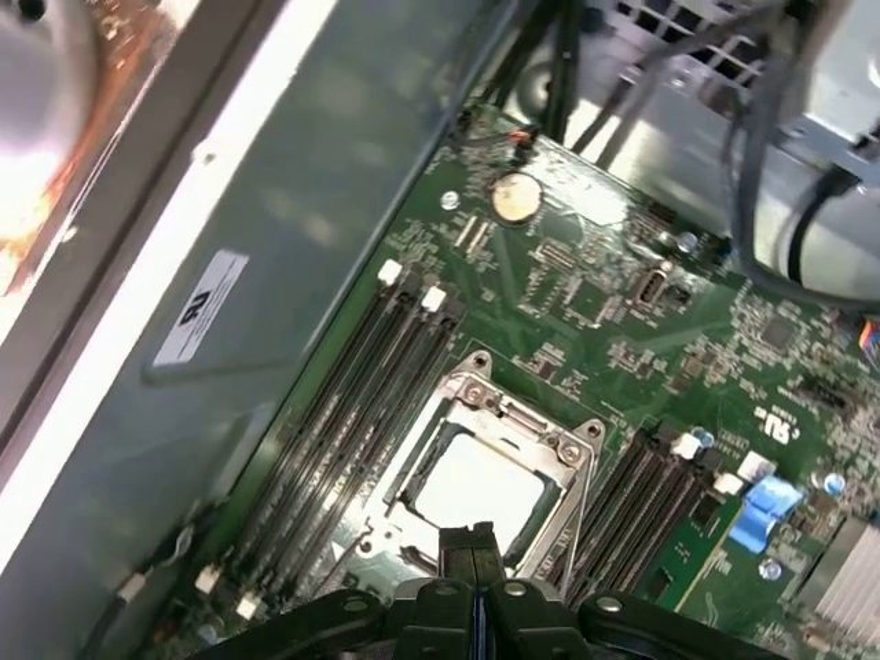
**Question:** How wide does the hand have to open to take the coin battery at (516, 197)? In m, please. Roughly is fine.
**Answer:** 0.02 meters wide.

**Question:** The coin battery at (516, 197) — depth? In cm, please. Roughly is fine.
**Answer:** Looks like 22 centimeters.

